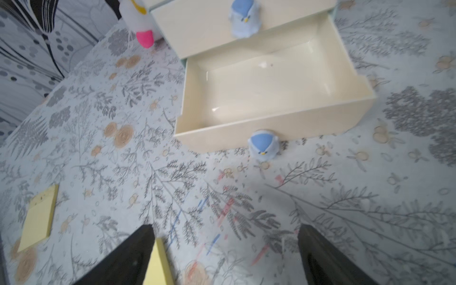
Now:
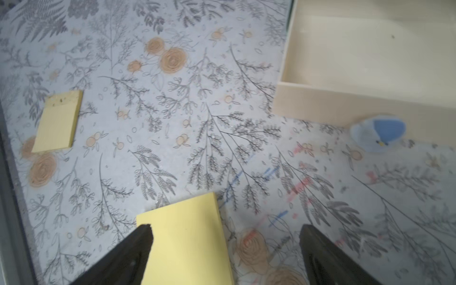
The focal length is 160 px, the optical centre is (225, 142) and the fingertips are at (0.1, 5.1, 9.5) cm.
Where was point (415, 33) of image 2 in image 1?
[286, 58]
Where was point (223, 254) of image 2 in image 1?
out of view
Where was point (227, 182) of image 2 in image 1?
[170, 224]
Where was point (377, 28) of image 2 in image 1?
[259, 63]
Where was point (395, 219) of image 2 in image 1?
[305, 210]
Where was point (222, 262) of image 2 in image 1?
out of view
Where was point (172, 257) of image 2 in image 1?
out of view
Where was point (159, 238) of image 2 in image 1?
out of view
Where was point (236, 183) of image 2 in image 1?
[177, 223]
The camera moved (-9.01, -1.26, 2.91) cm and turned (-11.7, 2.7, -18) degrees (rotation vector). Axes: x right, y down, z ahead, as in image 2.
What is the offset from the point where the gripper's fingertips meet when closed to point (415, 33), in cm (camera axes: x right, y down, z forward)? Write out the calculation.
Same point in image 1: (286, 58)
Lens distortion: small
With the camera's turn undone = (286, 58) rotated by (11.7, -2.7, 18) degrees = (315, 40)
Parallax in x = 315 - 415 = -100 px
Pixels from centre = 315 - 225 = 90 px
Depth = (focal length · move right - pixels from centre · move ahead) / parallax = (160 · (-9.01) - 90 · 2.91) / (-100) = (-1441.6 - 261.9) / (-100) = -1703.5 / (-100) = 17.0 cm
Right of the camera ≈ 20.2 cm
Down from the camera ≈ -10.8 cm
From the fingertips = (right, down, depth) - fingertips = (20.2, -10.8, 17.0) - (0.1, 5.1, 9.5) = (20.1, -15.9, 7.5) cm
Between the fingers? no
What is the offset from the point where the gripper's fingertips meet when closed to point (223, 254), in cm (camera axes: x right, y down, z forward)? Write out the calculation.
Same point in image 1: out of view, so can't triangulate
Depth by eye ≈ 13.3 cm
Right of the camera ≈ -0.2 cm
Down from the camera ≈ 8.7 cm
From the fingertips = (right, down, depth) - fingertips = (-0.2, 8.7, 13.3) - (0.1, 5.1, 9.5) = (-0.3, 3.6, 3.8) cm
Between the fingers? no
